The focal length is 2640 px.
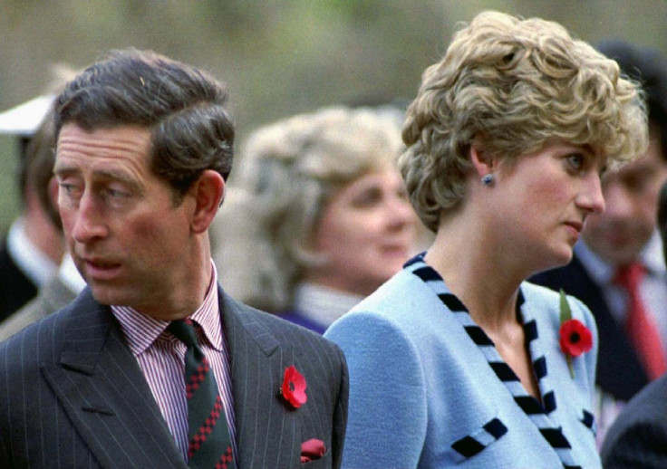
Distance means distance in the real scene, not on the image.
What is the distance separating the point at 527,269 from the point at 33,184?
2774 millimetres

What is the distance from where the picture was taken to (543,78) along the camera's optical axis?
270 inches

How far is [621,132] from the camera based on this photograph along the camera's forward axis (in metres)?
7.06

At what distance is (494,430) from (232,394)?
3.50 feet

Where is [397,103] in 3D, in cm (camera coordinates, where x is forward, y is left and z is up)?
(1368, -33, 68)

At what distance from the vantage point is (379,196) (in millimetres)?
10820

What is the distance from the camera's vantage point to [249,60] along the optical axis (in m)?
22.0

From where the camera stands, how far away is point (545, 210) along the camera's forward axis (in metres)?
6.81

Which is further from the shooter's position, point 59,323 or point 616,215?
point 616,215

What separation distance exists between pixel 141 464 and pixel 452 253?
2.00 metres

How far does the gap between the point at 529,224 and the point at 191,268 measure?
1.47 m

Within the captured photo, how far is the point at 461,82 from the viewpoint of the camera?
6.97 metres

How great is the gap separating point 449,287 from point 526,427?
1.52 feet

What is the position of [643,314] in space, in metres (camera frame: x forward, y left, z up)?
(11.04, -1.30, -0.34)

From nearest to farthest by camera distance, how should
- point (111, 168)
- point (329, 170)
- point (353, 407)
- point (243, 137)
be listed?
point (111, 168), point (353, 407), point (329, 170), point (243, 137)

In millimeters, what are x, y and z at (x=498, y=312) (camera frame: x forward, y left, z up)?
(7223, -452, -214)

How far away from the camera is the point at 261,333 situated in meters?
6.03

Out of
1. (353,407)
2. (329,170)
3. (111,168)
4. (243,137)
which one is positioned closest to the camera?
(111,168)

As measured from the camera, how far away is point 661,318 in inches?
440

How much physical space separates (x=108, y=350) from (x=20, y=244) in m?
5.91

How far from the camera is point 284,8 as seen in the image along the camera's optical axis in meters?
22.4

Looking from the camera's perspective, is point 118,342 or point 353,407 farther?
point 353,407
